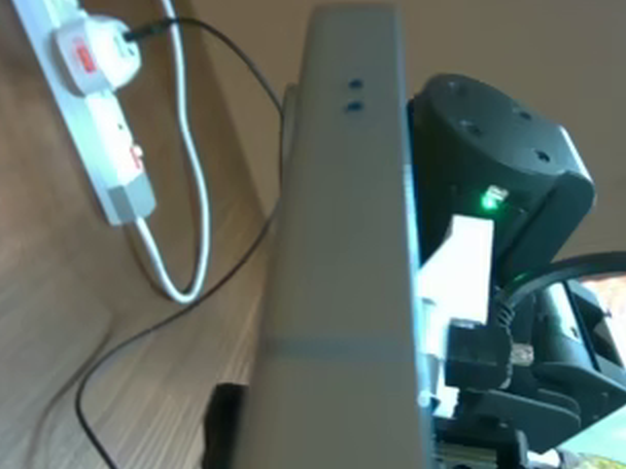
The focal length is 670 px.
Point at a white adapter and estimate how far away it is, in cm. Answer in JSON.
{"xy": [89, 60], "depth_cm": 45.6}
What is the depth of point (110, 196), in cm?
51.3
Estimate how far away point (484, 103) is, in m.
0.228
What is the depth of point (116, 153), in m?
0.506
